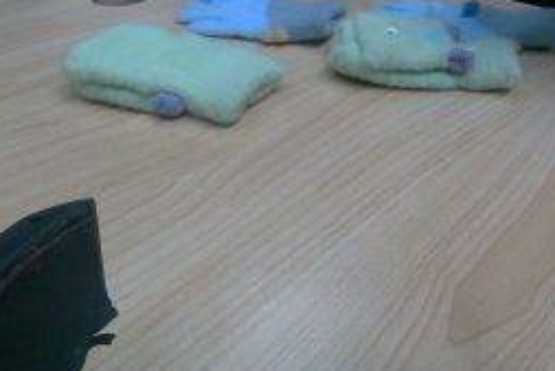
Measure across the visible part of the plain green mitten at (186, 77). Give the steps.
Physical size ≈ 11.0 cm
Edges: (71, 51), (266, 95)
Size in pixels = √((266 − 71)² + (95 − 51)²) = 200 px
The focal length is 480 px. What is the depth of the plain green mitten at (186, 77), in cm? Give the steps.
Depth = focal length × physical size ÷ size in pixels = 480 × 11.0 ÷ 200 = 26.4 cm
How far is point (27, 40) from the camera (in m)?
0.339
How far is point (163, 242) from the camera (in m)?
0.181
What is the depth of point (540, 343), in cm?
14.9
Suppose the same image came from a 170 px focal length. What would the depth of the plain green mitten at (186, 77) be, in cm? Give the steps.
Depth = focal length × physical size ÷ size in pixels = 170 × 11.0 ÷ 200 = 9.3 cm
